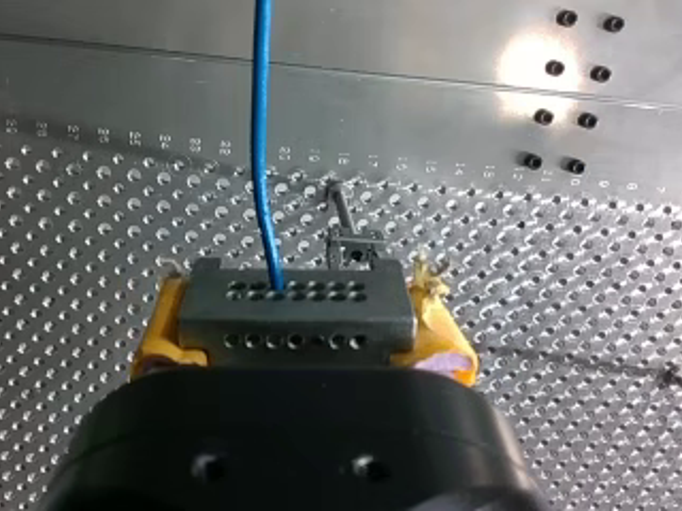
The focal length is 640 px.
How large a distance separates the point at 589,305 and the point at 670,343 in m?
0.076

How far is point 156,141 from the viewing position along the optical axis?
1.371 feet

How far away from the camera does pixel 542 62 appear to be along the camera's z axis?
0.423 meters

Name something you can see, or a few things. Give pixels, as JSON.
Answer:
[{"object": "blue cable", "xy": [263, 128]}, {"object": "dark grey connector", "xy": [293, 320]}]

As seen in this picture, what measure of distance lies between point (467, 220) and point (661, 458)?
0.278 m

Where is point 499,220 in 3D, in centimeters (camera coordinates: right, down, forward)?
(11.2, -2.5, 46.0)

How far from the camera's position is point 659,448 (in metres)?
0.547

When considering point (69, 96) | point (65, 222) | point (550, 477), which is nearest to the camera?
point (69, 96)

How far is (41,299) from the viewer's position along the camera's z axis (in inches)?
17.77

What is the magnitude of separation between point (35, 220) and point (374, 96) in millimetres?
246

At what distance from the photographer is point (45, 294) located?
45.0cm

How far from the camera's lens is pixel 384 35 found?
407 millimetres

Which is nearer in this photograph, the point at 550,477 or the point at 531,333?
the point at 531,333

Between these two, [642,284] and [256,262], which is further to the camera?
[642,284]

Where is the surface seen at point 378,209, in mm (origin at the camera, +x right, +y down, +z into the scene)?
(26, -32, 451)

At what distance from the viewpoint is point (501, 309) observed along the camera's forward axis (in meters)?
0.487

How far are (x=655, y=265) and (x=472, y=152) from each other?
0.165m

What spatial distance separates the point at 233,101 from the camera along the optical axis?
41.3cm
